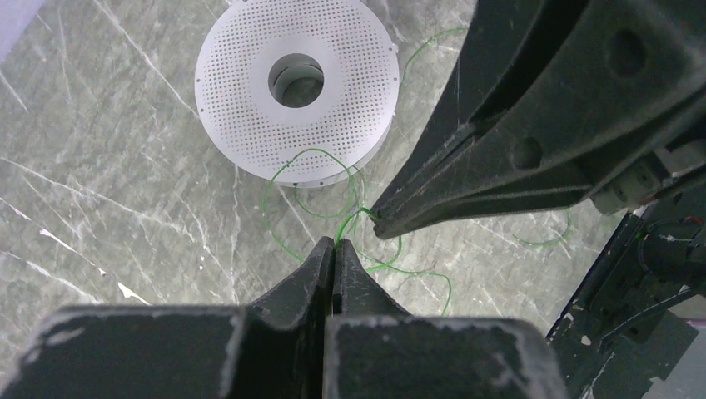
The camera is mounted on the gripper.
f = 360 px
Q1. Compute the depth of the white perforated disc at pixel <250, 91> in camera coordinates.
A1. 13.7 in

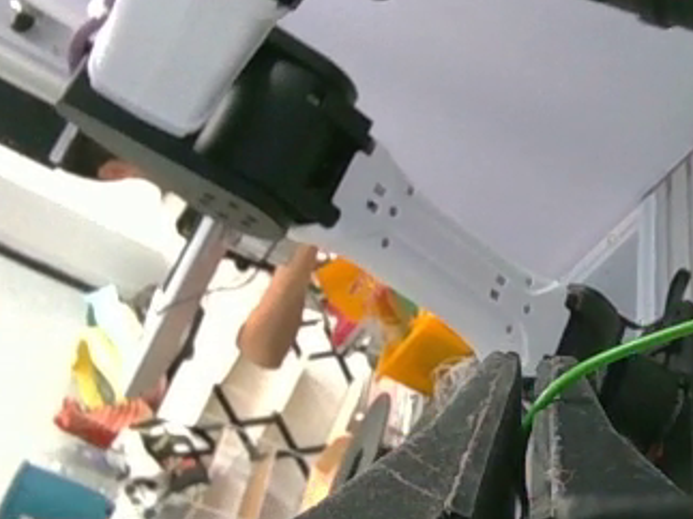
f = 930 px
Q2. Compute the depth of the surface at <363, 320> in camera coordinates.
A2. 48.8 in

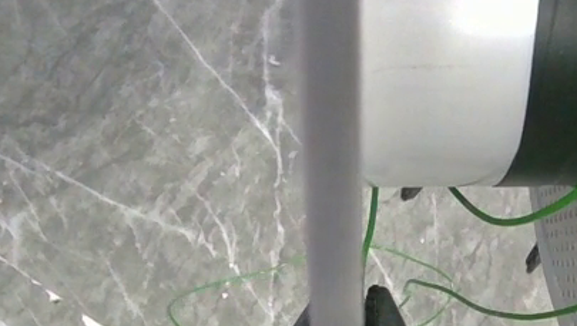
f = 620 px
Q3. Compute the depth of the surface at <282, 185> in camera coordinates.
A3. 20.5 in

